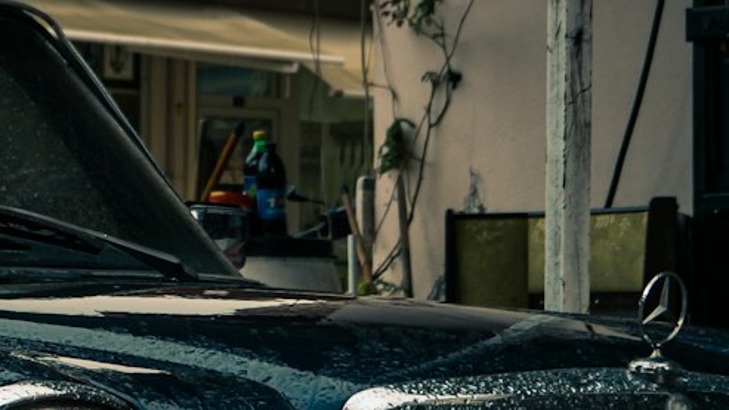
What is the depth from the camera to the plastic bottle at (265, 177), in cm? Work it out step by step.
Edge pixels: (264, 130), (264, 236)
Physical size across the line of sight ≈ 37.2 cm
Apparent size = 236 - 130 = 106 px
Focal length ≈ 3070 px
Distance from the camera = focal length * physical size / apparent size = 3070 * 37.2 / 106 = 1077.4 cm
